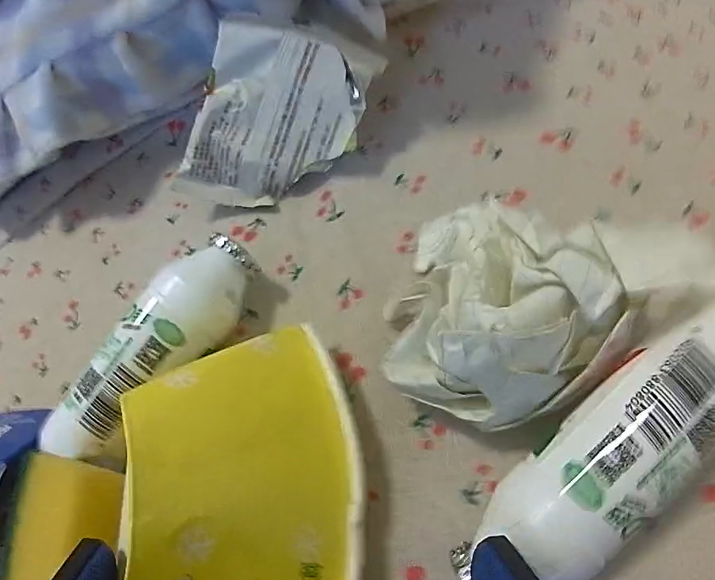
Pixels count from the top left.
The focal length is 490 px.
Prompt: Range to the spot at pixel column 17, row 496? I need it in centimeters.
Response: 12.0 centimeters

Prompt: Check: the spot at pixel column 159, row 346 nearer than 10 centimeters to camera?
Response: no

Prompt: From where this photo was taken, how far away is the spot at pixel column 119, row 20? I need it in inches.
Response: 8.0 inches

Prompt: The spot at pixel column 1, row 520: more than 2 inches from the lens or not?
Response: yes

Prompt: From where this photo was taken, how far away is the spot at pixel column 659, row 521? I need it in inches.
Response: 4.8 inches

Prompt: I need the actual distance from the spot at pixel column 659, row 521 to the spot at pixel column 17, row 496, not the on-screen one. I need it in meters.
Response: 0.210 meters

